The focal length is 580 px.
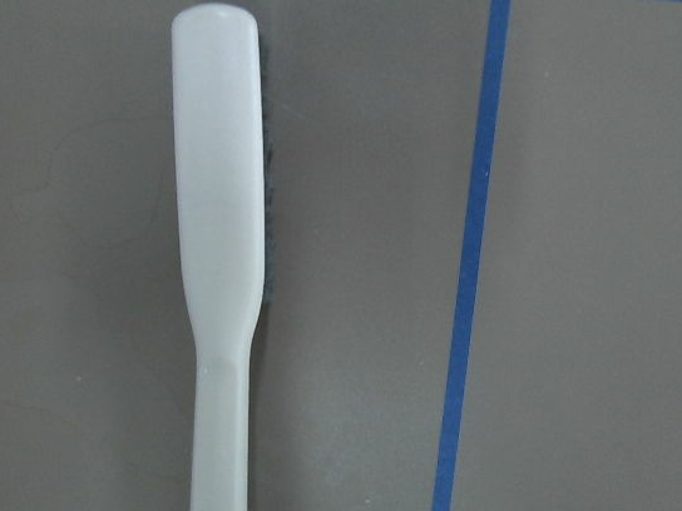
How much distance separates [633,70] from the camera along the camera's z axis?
303 millimetres

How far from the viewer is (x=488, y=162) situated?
1.005 feet

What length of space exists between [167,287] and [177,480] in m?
0.109

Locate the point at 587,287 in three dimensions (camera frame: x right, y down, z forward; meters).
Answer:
(0.131, 0.017, 0.312)

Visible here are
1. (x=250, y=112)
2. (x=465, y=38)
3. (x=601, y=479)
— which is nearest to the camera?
(x=250, y=112)

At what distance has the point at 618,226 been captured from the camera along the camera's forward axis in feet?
1.016

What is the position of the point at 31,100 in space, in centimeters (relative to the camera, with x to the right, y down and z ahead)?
(-16.3, -8.2, 30.2)

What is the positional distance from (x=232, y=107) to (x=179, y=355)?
0.456 ft

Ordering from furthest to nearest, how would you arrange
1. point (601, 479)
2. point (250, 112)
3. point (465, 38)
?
point (601, 479), point (465, 38), point (250, 112)

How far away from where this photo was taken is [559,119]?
305mm

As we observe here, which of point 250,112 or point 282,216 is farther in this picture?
point 282,216

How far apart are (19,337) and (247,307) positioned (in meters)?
0.144

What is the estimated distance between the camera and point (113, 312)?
12.29 inches

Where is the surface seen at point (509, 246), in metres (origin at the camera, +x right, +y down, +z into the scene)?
(0.089, -0.005, 0.310)

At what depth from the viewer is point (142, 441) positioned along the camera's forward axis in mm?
318

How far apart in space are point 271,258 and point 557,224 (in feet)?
0.500

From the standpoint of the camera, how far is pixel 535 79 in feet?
0.994

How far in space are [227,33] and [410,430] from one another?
222 mm

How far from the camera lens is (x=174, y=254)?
30.9cm

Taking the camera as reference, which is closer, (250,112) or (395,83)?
(250,112)

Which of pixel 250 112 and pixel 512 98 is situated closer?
pixel 250 112

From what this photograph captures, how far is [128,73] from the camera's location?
11.85 inches

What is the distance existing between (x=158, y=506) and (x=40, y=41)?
260 millimetres
